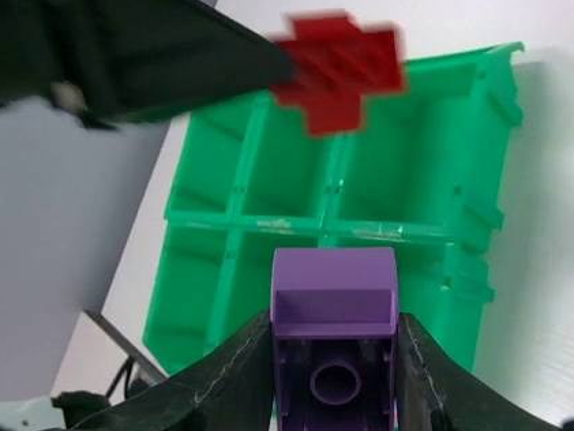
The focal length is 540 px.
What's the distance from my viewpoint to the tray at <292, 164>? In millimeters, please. 566
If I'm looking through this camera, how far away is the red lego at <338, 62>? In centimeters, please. 26.8
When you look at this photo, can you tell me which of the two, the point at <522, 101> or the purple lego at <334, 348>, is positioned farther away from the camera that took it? point at <522, 101>
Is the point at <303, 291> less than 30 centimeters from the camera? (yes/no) yes
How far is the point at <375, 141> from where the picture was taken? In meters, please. 0.467
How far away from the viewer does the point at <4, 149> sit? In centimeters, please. 74.6
